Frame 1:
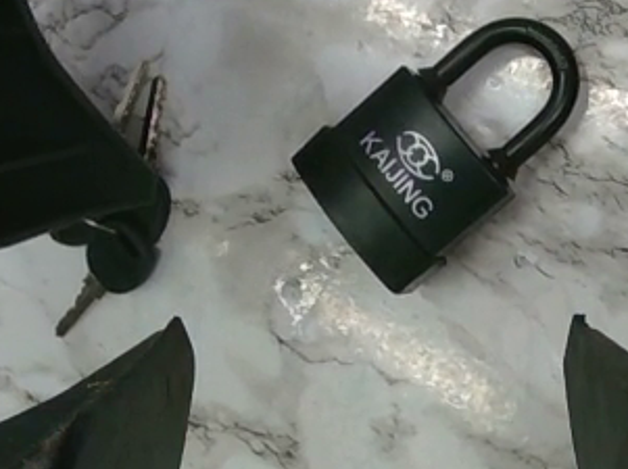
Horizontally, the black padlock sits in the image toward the right.
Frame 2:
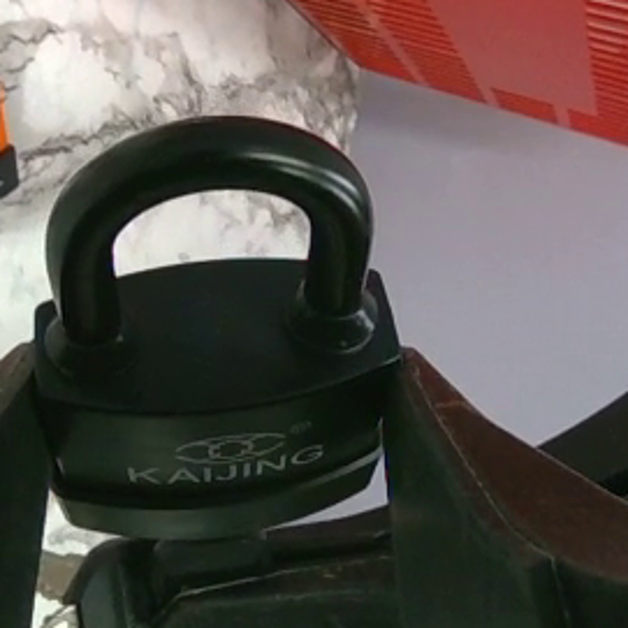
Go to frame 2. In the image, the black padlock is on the left.
